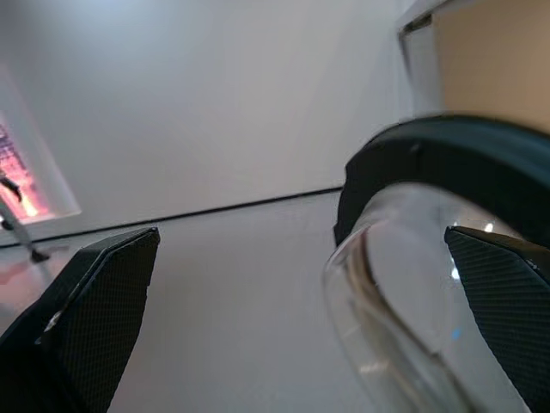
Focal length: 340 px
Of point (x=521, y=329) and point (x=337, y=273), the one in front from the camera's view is point (x=521, y=329).
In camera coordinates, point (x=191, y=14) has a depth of 5.1 feet.
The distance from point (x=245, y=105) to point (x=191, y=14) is 1.6 feet.
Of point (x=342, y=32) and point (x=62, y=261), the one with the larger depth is point (x=62, y=261).
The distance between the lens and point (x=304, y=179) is 6.1 feet.
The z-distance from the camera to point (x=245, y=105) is 5.6 feet.
